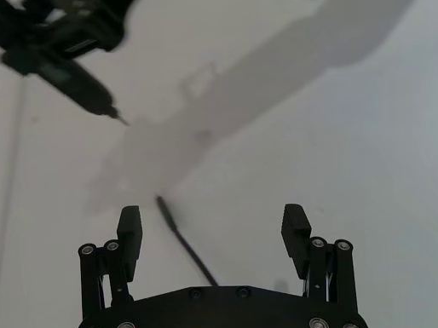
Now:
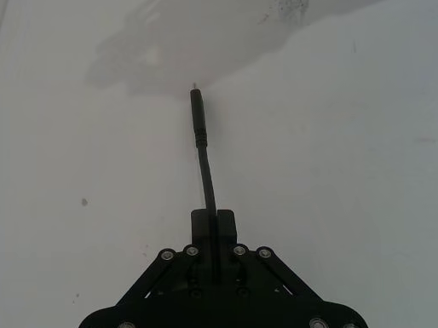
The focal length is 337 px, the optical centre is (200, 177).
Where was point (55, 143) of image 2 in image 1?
[60, 266]
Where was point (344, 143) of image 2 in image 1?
[250, 214]
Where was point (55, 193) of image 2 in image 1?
[67, 305]
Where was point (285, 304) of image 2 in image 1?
on the gripper
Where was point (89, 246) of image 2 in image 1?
out of view
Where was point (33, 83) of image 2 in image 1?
[35, 225]
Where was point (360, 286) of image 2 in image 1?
hidden
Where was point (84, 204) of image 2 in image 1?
hidden
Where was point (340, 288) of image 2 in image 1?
hidden
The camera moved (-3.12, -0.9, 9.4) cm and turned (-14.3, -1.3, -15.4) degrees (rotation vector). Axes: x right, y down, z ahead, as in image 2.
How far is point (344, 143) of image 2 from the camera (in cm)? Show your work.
In image 1: (250, 214)
Lens distortion: small
Without the rotation = (250, 214) rotated by (14.3, 1.3, 15.4) degrees = (257, 144)
Disparity in x = 257 - 344 = -87 px
Pixels from centre = 257 - 200 = 57 px
Depth = (focal length * move right - pixels from centre * move ahead) / disparity = (337 * (-3.12) - 57 * 9.4) / (-87) = (-1051.44 - 535.8) / (-87) = -1587.24 / (-87) = 18.2 cm
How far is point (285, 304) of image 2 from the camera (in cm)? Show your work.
In image 1: it moves with the camera, so can't triangulate
Estimated depth: about 10.7 cm
